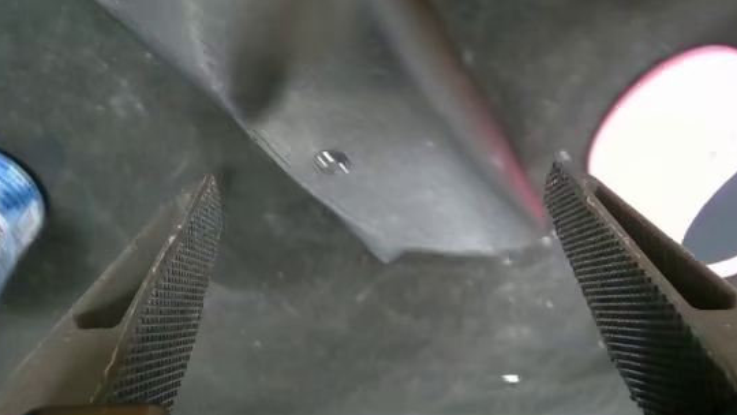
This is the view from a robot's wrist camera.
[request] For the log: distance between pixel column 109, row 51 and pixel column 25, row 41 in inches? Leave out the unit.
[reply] 0.8
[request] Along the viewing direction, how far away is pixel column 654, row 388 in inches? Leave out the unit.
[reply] 3.3
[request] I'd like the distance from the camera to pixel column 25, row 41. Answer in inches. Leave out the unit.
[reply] 4.6
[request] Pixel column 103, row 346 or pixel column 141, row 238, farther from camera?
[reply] pixel column 141, row 238
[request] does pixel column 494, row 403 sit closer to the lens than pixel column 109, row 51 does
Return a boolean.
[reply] False
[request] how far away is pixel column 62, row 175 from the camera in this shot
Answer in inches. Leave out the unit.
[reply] 5.6
